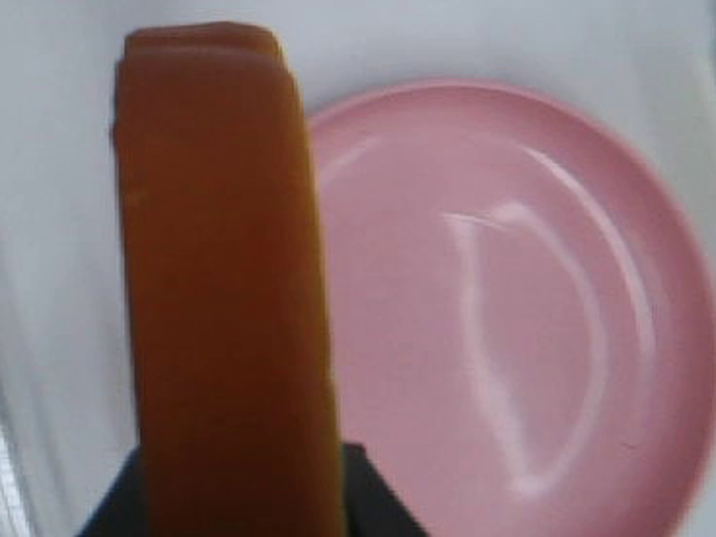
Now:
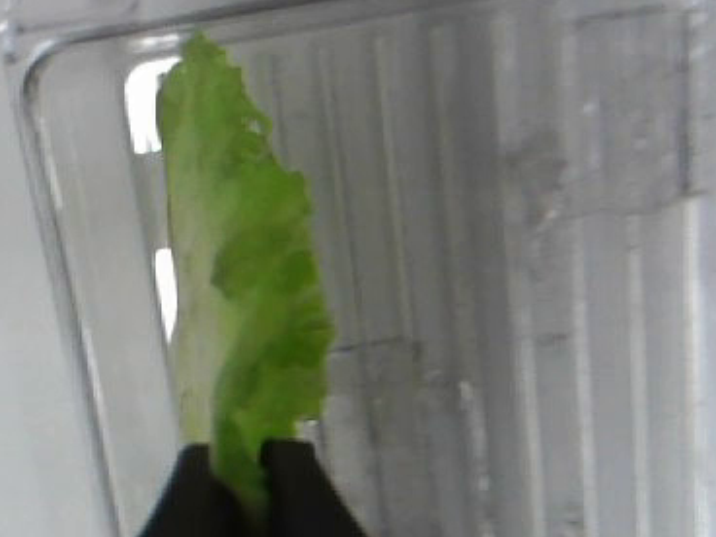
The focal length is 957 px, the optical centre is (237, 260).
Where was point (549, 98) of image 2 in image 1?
out of view
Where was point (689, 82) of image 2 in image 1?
out of view
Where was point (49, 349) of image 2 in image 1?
out of view
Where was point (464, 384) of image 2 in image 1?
out of view
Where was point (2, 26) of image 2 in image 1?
out of view
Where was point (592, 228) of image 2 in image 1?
out of view
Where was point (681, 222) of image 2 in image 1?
out of view
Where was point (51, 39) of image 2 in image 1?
out of view
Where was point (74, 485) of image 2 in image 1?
out of view
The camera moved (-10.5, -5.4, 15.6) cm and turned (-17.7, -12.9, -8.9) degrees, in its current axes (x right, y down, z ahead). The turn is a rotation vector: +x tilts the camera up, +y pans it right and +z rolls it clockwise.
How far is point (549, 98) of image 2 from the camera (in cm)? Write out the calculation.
In image 1: out of view, so can't triangulate
Estimated depth ≈ 18.9 cm
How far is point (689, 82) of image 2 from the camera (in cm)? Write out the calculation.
In image 1: out of view, so can't triangulate
Estimated depth ≈ 18.7 cm
